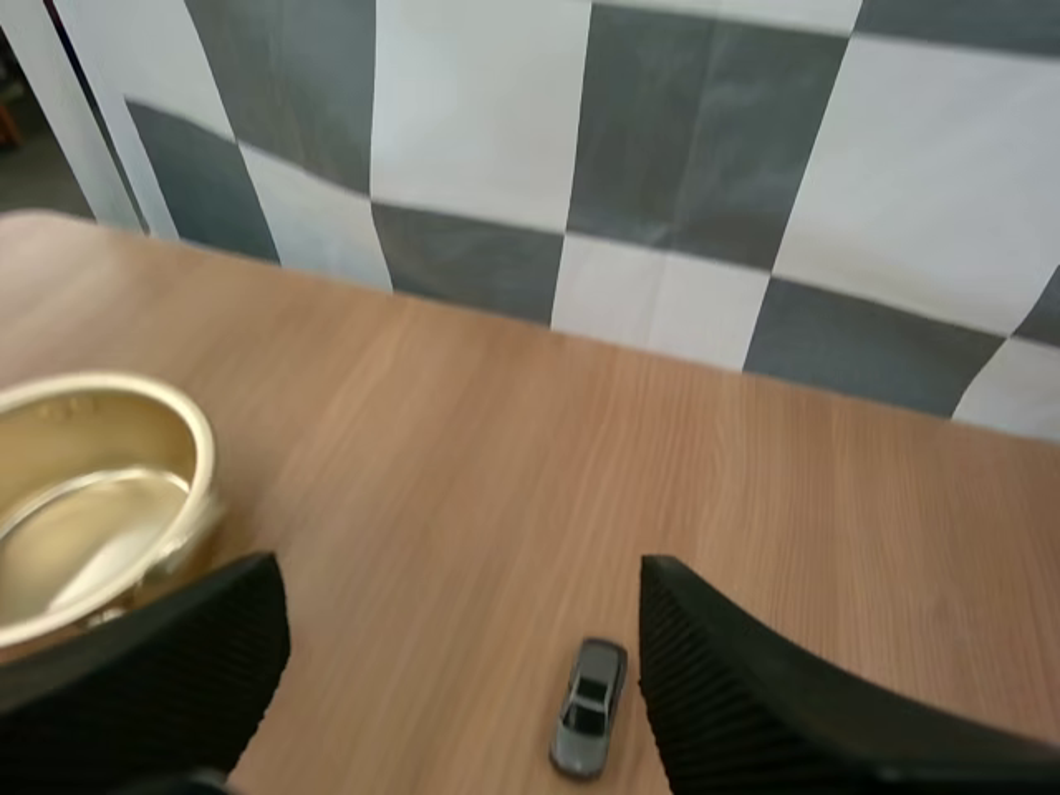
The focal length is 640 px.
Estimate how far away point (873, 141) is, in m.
0.39
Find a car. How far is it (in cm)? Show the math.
Pixel: (580, 744)
Opposite edges: (563, 702), (614, 714)
Apparent span = sqrt((614 - 563)^2 + (714 - 702)^2) = 52 px
Actual span ≈ 2.5 cm
Distance = focal length * actual span / apparent span = 640 * 2.5 / 52 = 30.8 cm
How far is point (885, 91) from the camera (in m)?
0.37
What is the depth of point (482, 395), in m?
0.47
